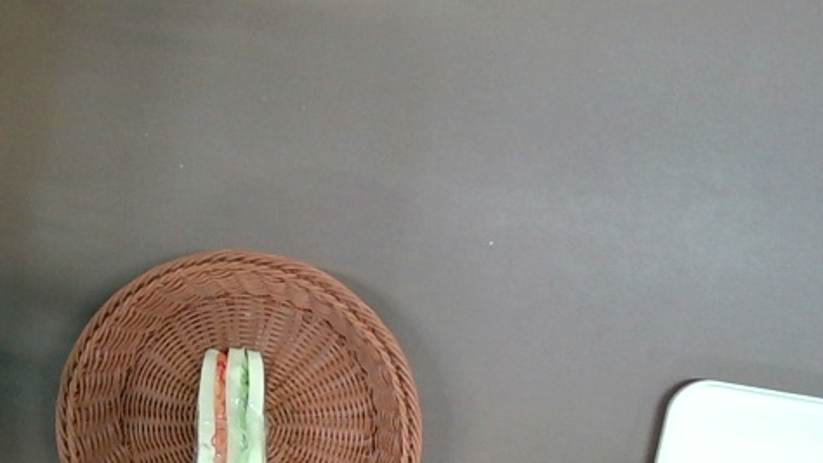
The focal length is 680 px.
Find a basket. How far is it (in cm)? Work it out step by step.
Location: (124, 422)
Opposite edges: (56, 428), (421, 428)
Size in pixels = 421 − 56 = 365 px
Actual size ≈ 29.3 cm
Distance = focal length × actual size ÷ size in pixels = 680 × 29.3 ÷ 365 = 54.6 cm
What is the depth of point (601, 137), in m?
0.555
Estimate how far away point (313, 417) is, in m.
0.570
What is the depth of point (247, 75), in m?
0.552
